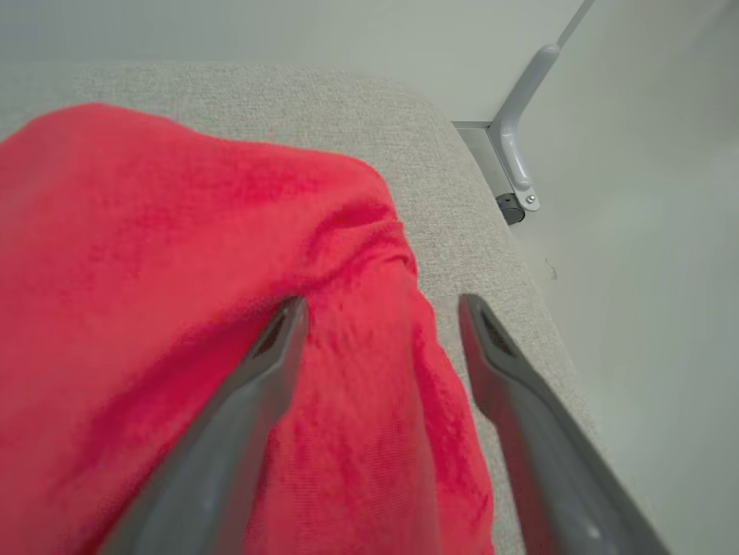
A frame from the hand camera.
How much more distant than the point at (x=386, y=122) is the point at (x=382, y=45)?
Approximately 258 mm.
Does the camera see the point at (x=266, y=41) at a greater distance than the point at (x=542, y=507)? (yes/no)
Yes.
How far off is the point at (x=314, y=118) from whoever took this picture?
Approximately 253 mm.
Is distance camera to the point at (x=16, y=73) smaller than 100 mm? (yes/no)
No.
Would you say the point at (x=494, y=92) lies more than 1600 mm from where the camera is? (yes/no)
No.
